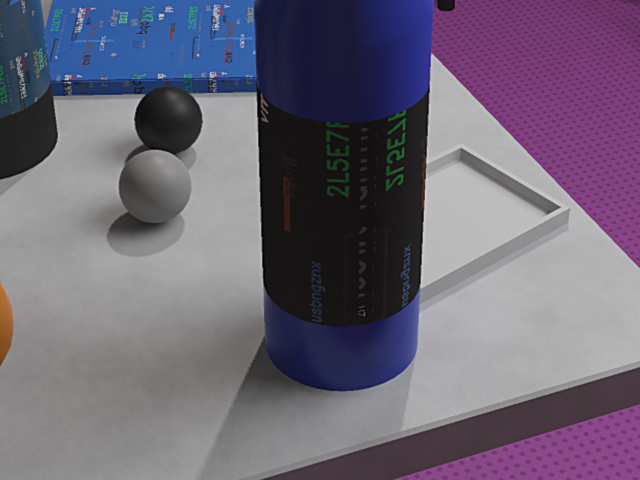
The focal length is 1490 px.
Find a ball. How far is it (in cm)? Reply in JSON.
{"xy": [168, 119], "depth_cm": 84.8}
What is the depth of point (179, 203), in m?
0.80
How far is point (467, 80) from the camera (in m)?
2.18
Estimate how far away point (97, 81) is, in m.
0.93
